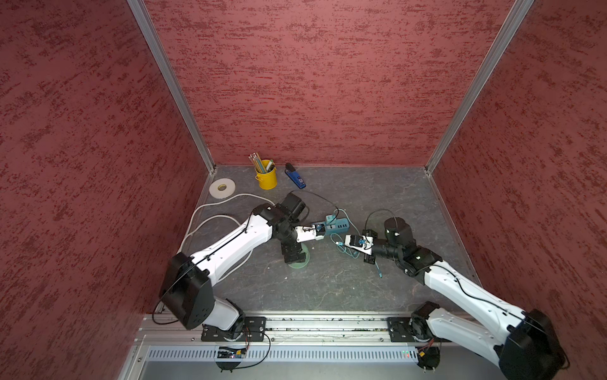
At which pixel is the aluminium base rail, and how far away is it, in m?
(273, 347), 0.728 m
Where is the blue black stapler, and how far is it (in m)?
(289, 170), 1.176 m
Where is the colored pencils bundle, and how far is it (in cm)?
(254, 157), 102.3 cm
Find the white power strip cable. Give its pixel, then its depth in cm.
(188, 236), 99.5 cm
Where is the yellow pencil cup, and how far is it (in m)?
(267, 180), 1.077 m
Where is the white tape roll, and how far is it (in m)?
(220, 188), 1.131 m
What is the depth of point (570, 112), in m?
0.597
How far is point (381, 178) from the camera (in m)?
1.184
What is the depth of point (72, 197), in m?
0.538
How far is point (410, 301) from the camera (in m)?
0.820
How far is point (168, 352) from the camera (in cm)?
71.7
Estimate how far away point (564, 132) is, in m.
0.611
